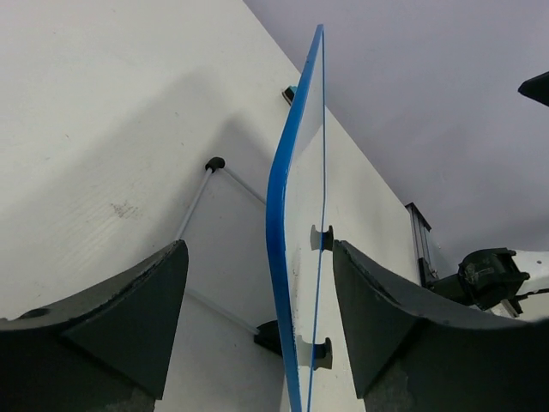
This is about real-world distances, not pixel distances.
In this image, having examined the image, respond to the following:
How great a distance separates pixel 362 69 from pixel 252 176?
524mm

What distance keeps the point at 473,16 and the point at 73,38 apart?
2.389ft

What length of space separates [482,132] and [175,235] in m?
0.774

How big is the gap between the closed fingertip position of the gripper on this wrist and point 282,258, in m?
0.037

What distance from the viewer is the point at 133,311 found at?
3.59 inches

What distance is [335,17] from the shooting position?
72.9 centimetres

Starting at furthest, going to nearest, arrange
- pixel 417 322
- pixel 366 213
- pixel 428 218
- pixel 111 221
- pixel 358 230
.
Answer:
1. pixel 428 218
2. pixel 366 213
3. pixel 358 230
4. pixel 111 221
5. pixel 417 322

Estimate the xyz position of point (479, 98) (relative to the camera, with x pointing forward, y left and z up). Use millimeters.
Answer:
(734, -454, 245)

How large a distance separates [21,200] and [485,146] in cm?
88.0

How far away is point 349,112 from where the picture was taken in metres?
0.821

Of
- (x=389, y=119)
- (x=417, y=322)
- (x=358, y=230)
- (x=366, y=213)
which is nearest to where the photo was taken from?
(x=417, y=322)

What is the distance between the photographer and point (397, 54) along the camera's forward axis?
73.4cm

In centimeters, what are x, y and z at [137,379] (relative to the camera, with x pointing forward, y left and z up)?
(9.4, 3.8, -4.8)

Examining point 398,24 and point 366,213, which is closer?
point 366,213

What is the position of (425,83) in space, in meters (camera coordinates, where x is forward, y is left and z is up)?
(0.748, -0.342, 0.281)

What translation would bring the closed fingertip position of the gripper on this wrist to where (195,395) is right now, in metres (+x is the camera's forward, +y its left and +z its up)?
(0.064, 0.045, -0.101)

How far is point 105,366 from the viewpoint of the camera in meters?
0.076

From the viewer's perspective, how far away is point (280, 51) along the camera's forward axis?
720 mm

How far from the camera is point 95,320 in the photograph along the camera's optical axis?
0.072 metres

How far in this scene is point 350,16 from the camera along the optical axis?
2.366 feet

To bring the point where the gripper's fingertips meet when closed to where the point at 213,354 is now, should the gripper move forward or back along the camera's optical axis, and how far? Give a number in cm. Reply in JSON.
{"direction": "forward", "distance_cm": 8.8}

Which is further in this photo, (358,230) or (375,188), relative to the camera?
(375,188)

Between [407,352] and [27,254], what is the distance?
0.654ft

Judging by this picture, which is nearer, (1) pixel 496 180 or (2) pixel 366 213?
(2) pixel 366 213

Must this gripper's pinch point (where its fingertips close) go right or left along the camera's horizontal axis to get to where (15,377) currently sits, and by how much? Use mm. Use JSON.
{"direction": "left", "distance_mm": 37}

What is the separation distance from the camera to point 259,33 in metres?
0.672

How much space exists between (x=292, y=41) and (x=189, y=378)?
754 mm
